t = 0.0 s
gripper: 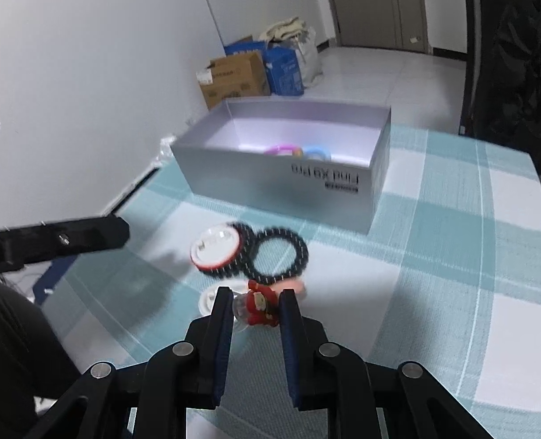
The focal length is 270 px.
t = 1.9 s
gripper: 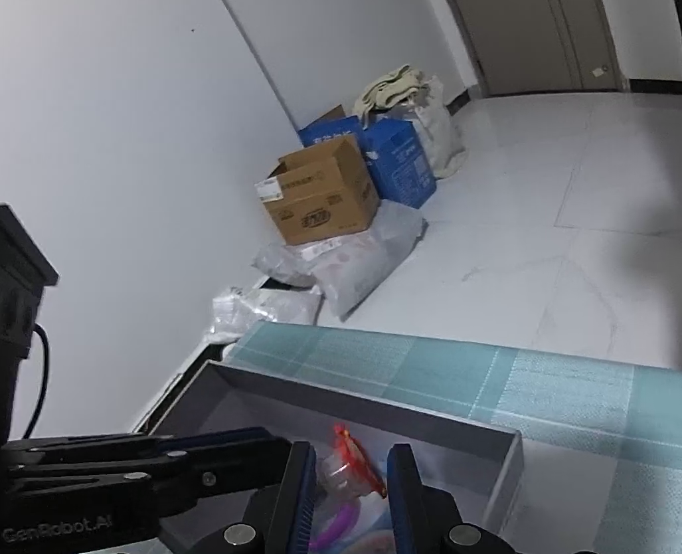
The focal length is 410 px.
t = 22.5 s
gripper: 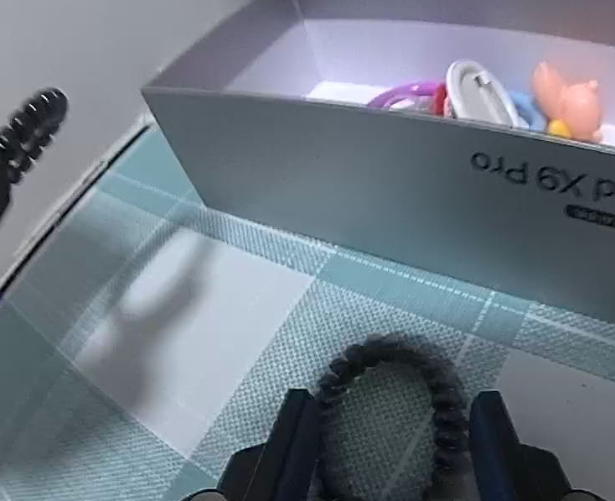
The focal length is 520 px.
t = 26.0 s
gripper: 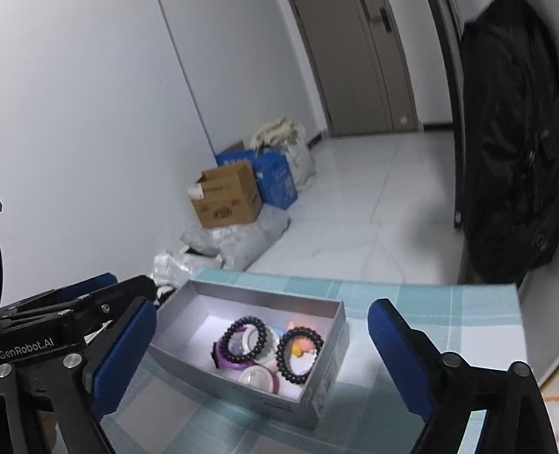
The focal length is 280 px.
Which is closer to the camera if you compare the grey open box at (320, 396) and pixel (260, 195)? The grey open box at (320, 396).
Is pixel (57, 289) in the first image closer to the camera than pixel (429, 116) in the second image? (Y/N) Y.
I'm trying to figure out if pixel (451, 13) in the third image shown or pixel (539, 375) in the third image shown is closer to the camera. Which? Pixel (539, 375) in the third image shown.
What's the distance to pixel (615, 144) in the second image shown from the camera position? ~1.218 metres.
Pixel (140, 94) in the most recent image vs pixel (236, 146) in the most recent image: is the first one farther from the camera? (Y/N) N.
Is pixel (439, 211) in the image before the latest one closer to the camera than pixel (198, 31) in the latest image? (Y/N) Y.
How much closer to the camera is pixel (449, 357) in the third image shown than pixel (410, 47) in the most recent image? 1.548 metres.
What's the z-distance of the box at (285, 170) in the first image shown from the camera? ~0.191 metres.
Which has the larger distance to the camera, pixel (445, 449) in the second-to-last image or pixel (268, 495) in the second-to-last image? Pixel (445, 449) in the second-to-last image.
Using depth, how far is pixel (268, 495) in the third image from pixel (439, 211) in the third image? ~0.088 metres.
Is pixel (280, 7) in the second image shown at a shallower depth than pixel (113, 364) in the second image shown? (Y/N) N.
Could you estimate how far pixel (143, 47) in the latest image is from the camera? ~0.942 metres.
